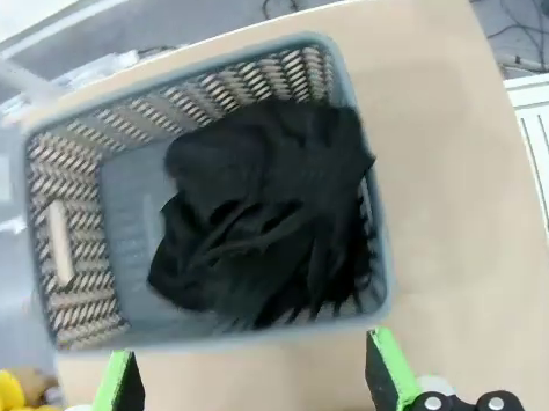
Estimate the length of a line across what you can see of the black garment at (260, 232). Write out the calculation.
Real size ~ 17.3 cm
Edges: (256, 327), (268, 99)
Size in the image = sqrt((268 - 256)**2 + (327 - 99)**2) = 228 px
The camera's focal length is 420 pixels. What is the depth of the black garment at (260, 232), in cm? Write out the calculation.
Depth = focal length * real size / size in the image = 420 * 17.3 / 228 = 31.9 cm
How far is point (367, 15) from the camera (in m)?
0.41
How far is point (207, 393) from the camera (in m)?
0.43
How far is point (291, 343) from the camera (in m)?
0.41
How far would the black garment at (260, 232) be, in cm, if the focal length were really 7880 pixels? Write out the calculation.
Depth = focal length * real size / size in the image = 7880 * 17.3 / 228 = 597.9 cm
